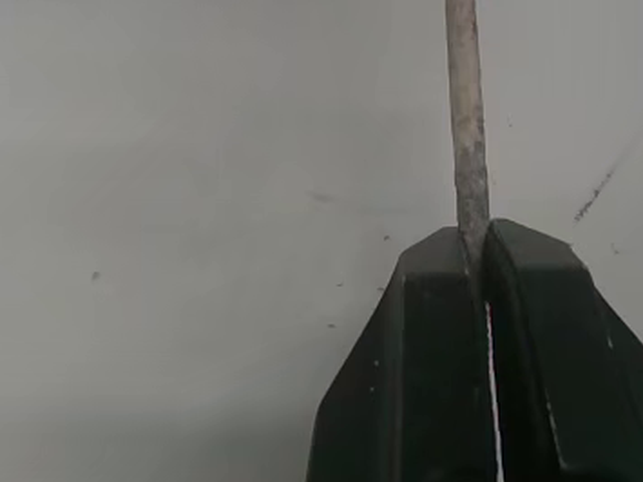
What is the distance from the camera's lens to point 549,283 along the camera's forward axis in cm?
7.3

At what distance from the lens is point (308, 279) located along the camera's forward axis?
137mm

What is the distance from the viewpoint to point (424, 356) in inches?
2.64

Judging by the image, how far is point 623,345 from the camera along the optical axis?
6.8 cm

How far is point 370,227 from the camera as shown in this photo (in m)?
0.140

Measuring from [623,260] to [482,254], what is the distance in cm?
6.4

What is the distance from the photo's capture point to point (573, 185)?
0.143 metres

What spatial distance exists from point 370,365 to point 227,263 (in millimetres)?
72

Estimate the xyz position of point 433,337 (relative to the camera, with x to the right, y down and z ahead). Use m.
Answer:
(0.011, 0.009, 0.069)

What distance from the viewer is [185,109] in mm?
148

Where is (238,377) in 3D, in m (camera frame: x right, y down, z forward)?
(-0.014, 0.024, 0.130)

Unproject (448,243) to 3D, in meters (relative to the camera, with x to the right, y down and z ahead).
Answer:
(0.015, 0.000, 0.086)

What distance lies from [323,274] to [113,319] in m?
0.038

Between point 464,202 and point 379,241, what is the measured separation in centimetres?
4.3

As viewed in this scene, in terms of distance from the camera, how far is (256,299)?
5.33 inches

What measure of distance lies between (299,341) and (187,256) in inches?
1.05

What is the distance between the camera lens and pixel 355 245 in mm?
139

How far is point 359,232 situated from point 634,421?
83 mm
